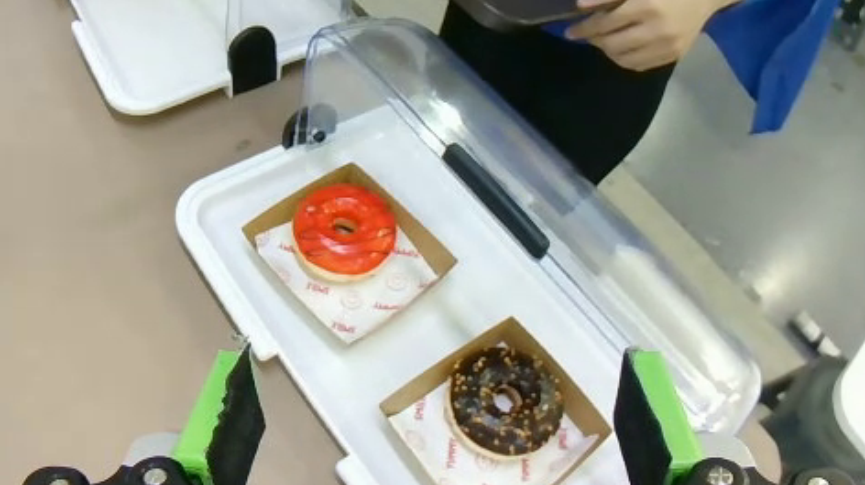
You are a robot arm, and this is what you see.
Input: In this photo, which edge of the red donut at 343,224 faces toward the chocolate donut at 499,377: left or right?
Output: right
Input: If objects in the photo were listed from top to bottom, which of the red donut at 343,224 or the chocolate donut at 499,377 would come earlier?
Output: the red donut
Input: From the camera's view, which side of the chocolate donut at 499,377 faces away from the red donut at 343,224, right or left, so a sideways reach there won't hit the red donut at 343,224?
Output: right
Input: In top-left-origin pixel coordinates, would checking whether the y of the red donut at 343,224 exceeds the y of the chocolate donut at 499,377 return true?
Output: no
